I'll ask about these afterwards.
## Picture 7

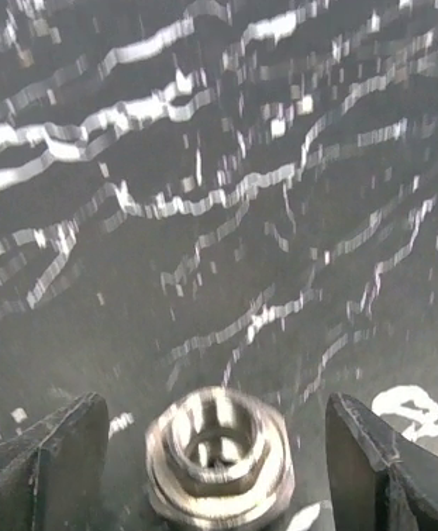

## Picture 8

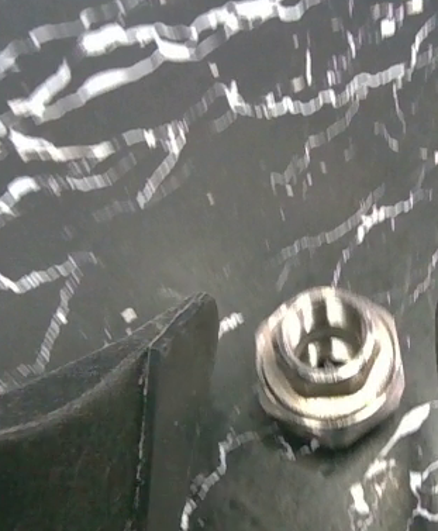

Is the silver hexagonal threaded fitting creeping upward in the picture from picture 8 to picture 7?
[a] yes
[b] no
[b]
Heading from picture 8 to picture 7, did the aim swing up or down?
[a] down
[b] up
[b]
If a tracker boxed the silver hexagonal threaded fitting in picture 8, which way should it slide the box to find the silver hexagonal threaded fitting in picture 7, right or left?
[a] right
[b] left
[b]
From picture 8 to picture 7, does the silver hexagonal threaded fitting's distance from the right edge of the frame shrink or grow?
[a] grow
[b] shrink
[a]
